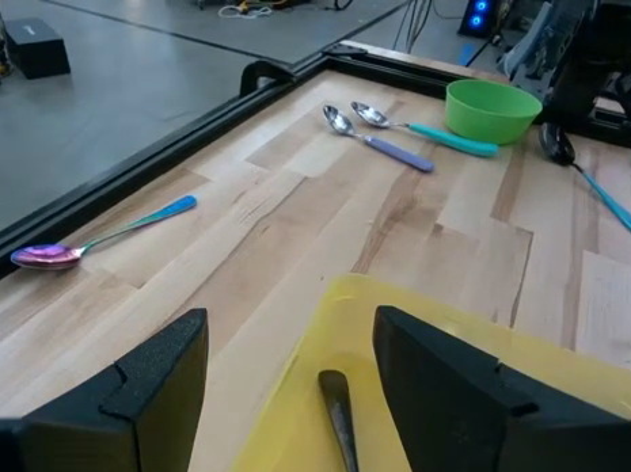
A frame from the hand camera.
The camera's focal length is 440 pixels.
> Give the vertical distance between the gripper's pointing direction and the dark spoon at x=333, y=379 in the hand-mounted camera view. (in centimeters) Reply in plain English.
12.9 cm down in the wrist view.
> need to line the fingers up with the iridescent spoon at x=46, y=257, which way, left or right? Reply in plain English.
That's left.
> What is the lateral distance, with direction, from the gripper tips to the dark spoon at x=333, y=379, in centimeters? Reply in plain English.
4.3 cm to the right or so.
> Approach-axis distance from fingertips to the iridescent spoon at x=46, y=257, please. (in centimeters) Reply in plain English.
Roughly 23.3 cm ahead of the tips.
> How far are the tips of the gripper jaws from the yellow plate at x=291, y=455, in centimeters? Reply in plain English.
I estimate 18.3 cm.
> how far in front of the tool tip is the dark spoon at x=333, y=379, along the approach
(in centimeters) Reply in plain English.
Still 15.3 cm.
